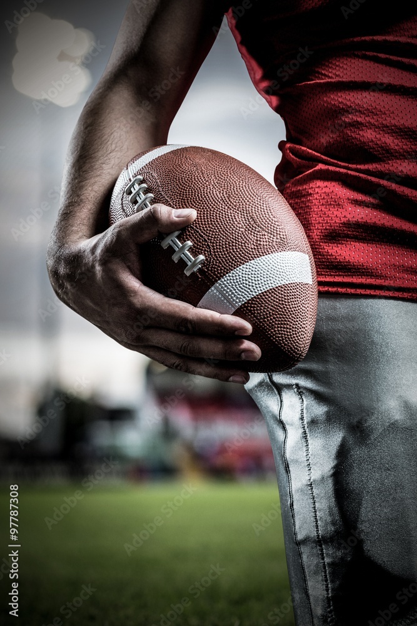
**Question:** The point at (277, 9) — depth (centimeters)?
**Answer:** 78.8 centimeters.

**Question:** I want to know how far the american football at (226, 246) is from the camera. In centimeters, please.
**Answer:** 75.5 centimeters.

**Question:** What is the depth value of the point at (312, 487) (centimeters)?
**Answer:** 75.3 centimeters.

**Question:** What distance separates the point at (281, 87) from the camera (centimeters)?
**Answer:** 82.1 centimeters.

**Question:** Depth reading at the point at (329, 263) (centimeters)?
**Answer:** 76.9 centimeters.

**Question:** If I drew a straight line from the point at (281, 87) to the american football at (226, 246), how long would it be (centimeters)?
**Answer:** 19.5 centimeters.

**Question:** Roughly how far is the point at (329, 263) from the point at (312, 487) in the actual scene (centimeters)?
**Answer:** 22.0 centimeters.

